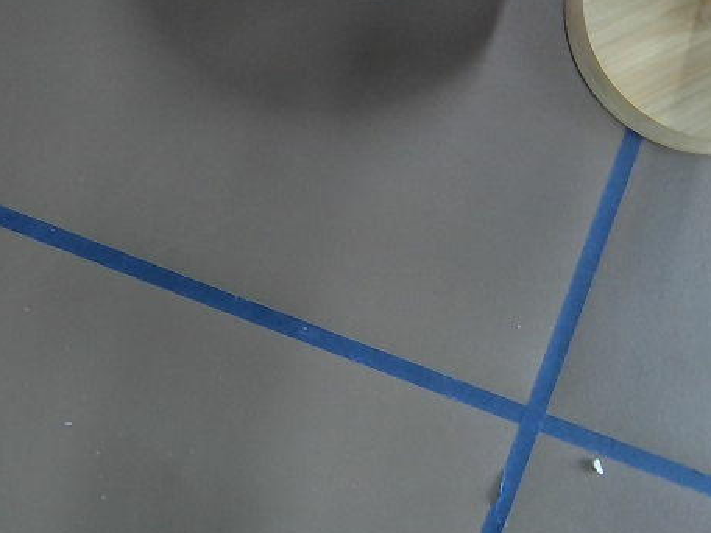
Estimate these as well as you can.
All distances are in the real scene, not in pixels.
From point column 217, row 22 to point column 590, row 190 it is 212 mm.
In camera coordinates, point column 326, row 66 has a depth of 372 mm.
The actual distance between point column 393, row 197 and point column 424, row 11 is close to 100 mm.
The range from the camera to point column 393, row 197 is 370 mm.
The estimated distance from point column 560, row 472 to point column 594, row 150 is 165 mm.
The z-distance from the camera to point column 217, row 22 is 369 mm.
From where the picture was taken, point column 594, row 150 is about 380 mm away.
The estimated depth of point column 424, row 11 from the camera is 378 mm.
